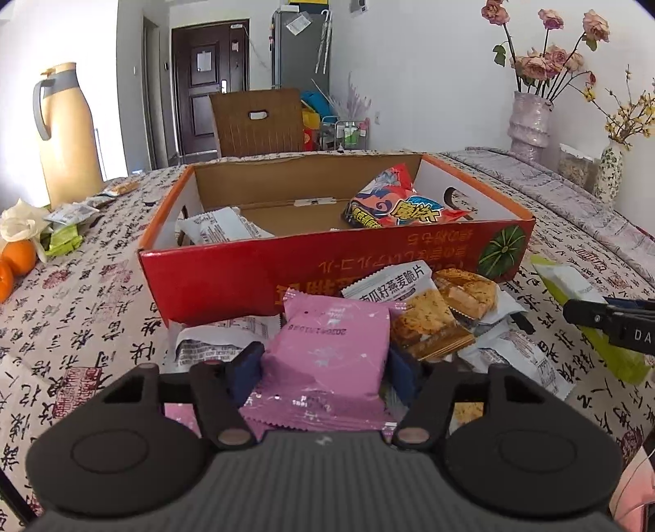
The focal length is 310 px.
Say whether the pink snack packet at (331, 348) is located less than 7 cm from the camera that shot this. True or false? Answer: false
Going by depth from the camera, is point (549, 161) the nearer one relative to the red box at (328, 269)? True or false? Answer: false
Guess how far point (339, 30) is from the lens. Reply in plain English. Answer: Looks like 213.1 cm.
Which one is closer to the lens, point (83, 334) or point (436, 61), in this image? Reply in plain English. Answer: Point (83, 334) is nearer the lens.
